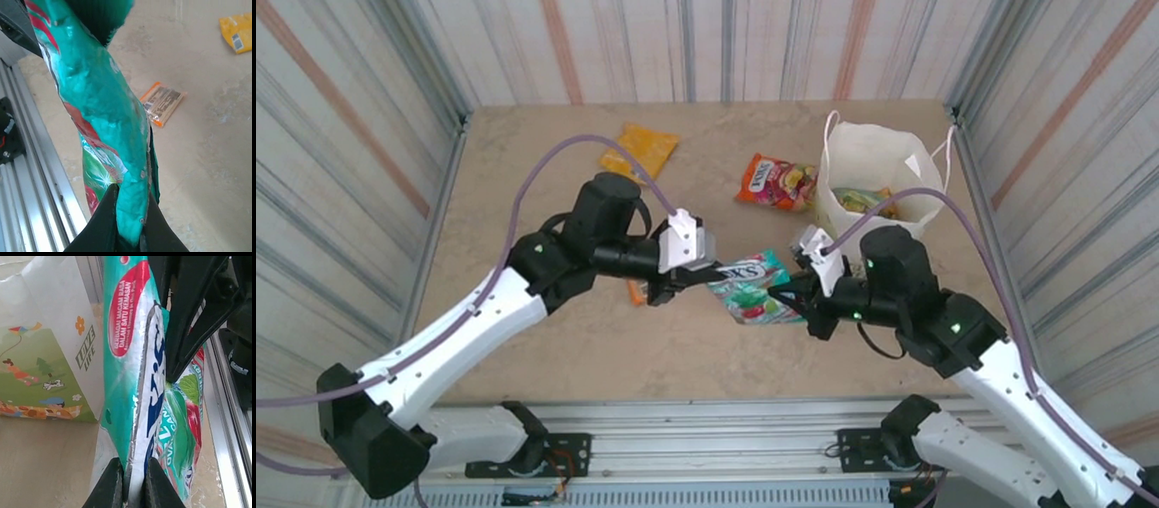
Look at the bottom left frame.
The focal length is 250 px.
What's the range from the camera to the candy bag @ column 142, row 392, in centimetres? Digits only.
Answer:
7.5
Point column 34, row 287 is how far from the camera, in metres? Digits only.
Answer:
0.239
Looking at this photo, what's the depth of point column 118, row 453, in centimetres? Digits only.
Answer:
8.1
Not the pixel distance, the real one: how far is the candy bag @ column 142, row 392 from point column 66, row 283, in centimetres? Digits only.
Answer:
25.2
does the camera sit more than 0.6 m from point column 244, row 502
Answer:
No.
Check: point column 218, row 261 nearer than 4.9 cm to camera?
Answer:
No.
